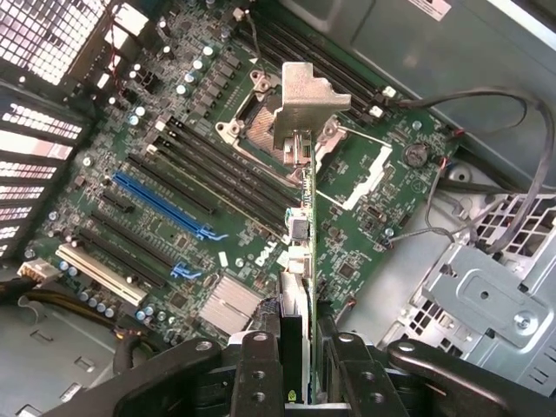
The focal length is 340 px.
I need to know: is the processor socket seen at (241, 127) over 0.2m from the camera? -> Yes.
Nearer to camera: the motherboard seen at (365, 218), or the drive cage seen at (486, 300)? Tell me briefly. -> Looks like the drive cage.
Work out which of the point at (486, 183) and the point at (264, 401) is closer to the camera. Answer in a sentence. -> Pretty sure it's the point at (264, 401).
Quick one: the point at (375, 171) or the point at (162, 287), which is farther out from the camera? Answer in a sentence. -> The point at (162, 287), it's more distant.
What is the distance between the camera and the point at (532, 382)? Answer in a sentence. -> It's roughly 0.246m from the lens.
